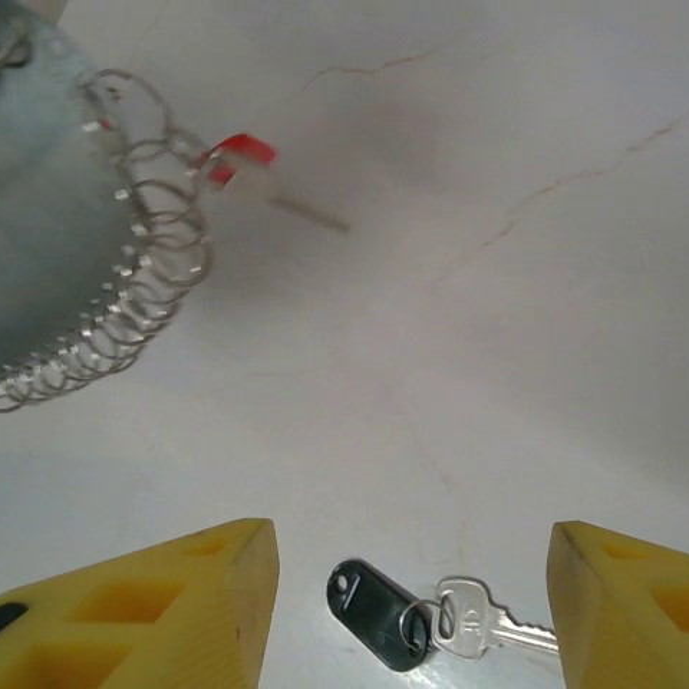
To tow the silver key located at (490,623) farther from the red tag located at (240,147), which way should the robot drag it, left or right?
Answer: right
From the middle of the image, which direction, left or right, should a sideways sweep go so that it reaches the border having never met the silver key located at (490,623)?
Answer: left
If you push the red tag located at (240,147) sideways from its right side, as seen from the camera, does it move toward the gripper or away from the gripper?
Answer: away from the gripper
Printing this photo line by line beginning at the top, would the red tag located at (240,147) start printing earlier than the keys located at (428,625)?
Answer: yes
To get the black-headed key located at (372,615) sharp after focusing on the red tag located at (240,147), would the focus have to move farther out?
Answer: no
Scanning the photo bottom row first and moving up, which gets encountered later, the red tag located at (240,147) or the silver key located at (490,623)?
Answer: the red tag
